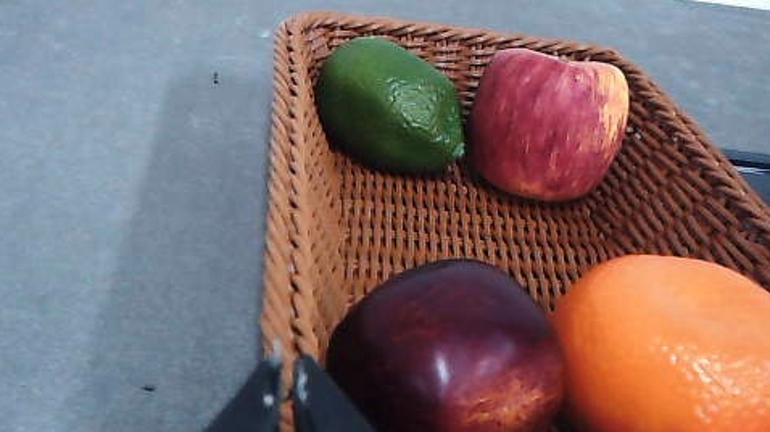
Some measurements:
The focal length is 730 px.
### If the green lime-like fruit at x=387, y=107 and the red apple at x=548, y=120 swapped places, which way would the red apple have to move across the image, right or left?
left

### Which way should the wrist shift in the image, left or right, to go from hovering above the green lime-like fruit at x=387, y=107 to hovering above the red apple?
right

